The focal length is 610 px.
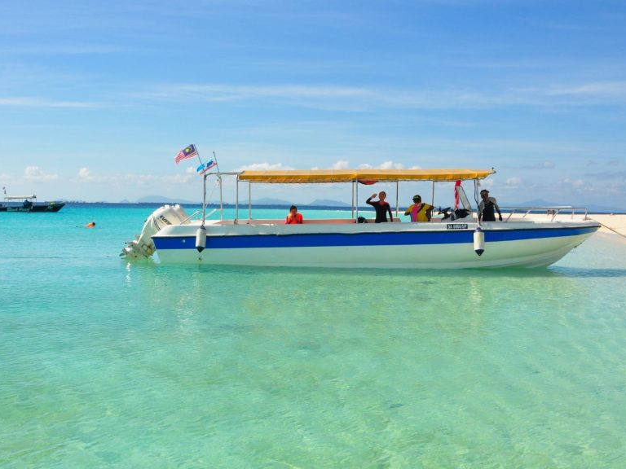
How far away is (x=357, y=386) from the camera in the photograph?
7.01 m

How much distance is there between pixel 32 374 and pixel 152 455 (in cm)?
294

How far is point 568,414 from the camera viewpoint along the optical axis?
624cm

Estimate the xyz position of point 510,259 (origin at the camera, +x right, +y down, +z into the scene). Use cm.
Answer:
(532, 67, 1693)

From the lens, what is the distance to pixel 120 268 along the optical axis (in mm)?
19156

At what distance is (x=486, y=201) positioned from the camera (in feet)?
54.6

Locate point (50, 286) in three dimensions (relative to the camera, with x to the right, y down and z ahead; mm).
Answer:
(-6602, 1306, 15006)

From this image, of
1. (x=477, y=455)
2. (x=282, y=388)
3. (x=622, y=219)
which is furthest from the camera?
(x=622, y=219)

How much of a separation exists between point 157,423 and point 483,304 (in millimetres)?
8376

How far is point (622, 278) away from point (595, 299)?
435 centimetres

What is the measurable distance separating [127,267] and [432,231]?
31.4 feet

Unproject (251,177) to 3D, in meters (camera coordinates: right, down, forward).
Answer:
(-1.66, -1.53, 16.39)

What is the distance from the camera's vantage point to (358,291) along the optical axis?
45.9 feet

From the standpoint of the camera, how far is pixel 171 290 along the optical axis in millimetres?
14189

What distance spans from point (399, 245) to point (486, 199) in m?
2.61

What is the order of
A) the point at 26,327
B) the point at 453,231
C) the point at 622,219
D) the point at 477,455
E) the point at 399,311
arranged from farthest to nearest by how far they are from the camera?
the point at 622,219
the point at 453,231
the point at 399,311
the point at 26,327
the point at 477,455

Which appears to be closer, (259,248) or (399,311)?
(399,311)

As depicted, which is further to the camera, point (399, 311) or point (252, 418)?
point (399, 311)

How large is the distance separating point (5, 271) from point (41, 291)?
4983 mm

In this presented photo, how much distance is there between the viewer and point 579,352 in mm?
8733

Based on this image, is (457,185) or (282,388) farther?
(457,185)

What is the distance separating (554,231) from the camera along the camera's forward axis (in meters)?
16.5

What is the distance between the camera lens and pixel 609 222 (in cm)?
5371
